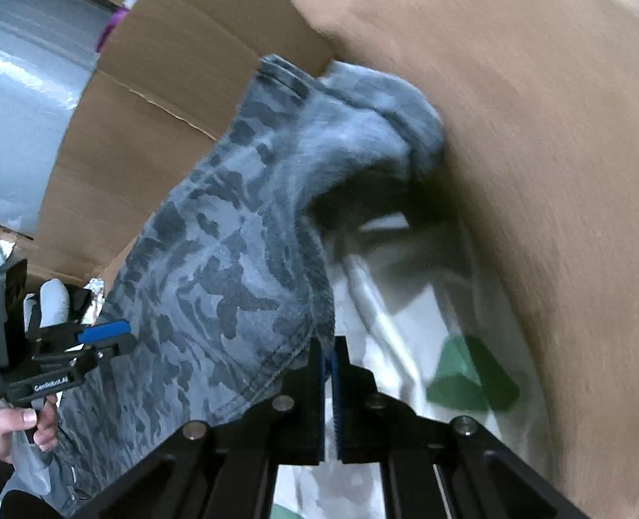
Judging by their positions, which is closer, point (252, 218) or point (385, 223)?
point (385, 223)

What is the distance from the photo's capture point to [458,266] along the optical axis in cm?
13.9

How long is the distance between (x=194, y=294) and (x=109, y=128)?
0.820ft

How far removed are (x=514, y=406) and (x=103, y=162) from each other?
50.1 centimetres

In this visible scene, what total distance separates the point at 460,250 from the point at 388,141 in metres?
0.077

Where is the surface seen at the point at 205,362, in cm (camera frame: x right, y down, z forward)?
(-9.9, 8.8, 22.4)

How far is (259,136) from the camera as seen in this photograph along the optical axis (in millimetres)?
244

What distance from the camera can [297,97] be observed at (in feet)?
0.719

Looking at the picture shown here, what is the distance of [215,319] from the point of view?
22.3 centimetres

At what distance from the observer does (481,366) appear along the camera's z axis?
11.9cm

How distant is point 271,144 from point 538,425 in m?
0.273

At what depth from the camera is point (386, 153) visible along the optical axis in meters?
0.096

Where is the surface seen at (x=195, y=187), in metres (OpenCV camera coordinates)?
(-0.132, -0.077, 0.282)

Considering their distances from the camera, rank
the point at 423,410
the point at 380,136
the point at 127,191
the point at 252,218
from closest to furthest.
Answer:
the point at 380,136 → the point at 423,410 → the point at 252,218 → the point at 127,191

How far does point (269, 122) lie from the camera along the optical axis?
9.30 inches

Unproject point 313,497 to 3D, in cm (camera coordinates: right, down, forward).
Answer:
(-0.4, 16.0, 14.5)

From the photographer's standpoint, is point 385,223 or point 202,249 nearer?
point 385,223

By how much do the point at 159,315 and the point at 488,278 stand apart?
0.313 metres

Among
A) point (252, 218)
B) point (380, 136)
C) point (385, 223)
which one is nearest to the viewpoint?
point (380, 136)

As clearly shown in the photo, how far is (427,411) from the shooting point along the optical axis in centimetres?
12.7

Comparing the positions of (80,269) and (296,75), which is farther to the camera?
(80,269)

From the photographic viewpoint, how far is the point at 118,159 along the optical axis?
31.3 centimetres

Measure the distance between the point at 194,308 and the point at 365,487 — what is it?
0.668ft
